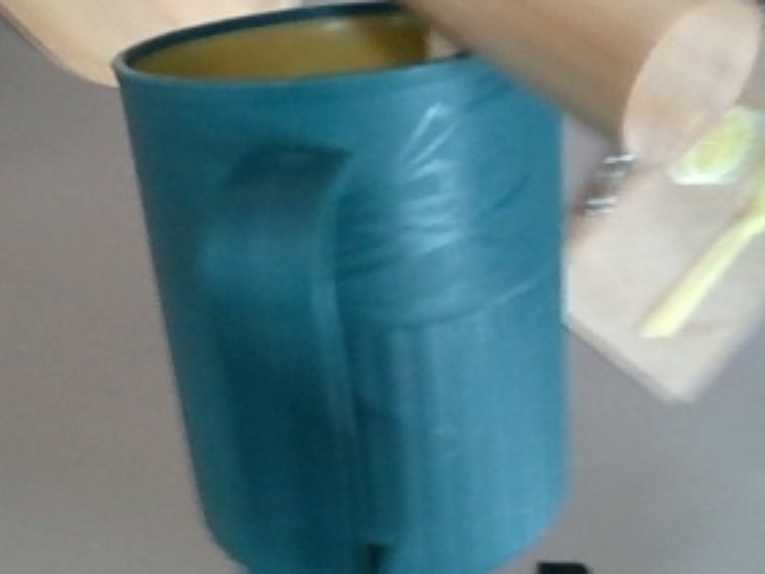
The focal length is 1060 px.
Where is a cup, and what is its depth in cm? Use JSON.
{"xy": [352, 186], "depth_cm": 15.8}
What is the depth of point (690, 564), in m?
1.250
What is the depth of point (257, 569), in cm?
18.3
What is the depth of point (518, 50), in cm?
13.7
